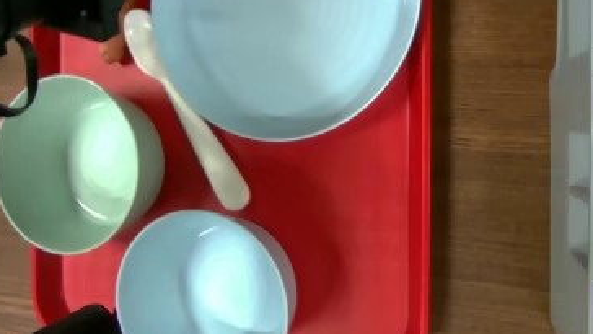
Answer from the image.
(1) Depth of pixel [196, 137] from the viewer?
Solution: Roughly 37.5 centimeters.
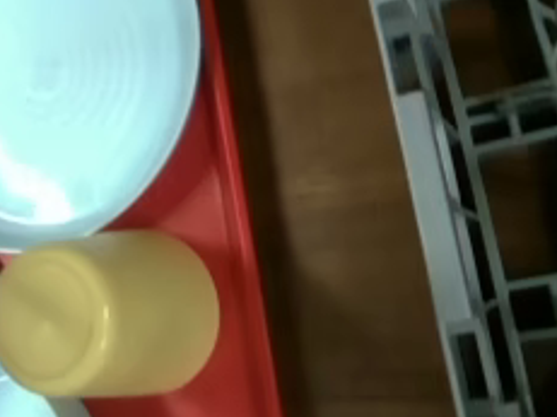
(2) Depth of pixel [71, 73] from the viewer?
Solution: Roughly 38.1 centimeters.
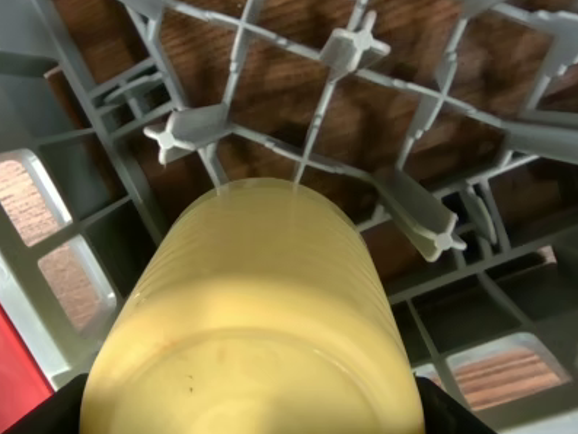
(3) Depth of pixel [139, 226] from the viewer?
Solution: Roughly 19.9 centimeters.
